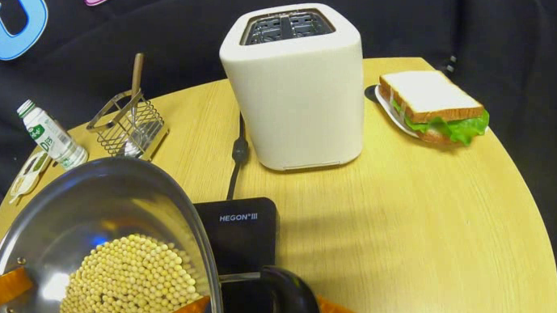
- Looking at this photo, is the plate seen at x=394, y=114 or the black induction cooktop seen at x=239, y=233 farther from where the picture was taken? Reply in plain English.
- The plate.
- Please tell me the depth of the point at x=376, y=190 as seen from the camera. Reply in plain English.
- Its depth is about 253 millimeters.
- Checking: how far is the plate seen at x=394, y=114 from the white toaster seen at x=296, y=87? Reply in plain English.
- roughly 175 millimeters
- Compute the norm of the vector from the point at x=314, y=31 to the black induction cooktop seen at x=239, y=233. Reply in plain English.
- Roughly 265 millimeters in a straight line.
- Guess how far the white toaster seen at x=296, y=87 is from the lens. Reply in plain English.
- Around 205 millimeters.
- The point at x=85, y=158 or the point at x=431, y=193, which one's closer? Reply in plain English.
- The point at x=431, y=193 is closer to the camera.
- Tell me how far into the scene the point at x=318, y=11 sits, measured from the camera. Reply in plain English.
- That's 266 millimeters.
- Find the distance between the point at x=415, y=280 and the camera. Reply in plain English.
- 175 millimeters from the camera.
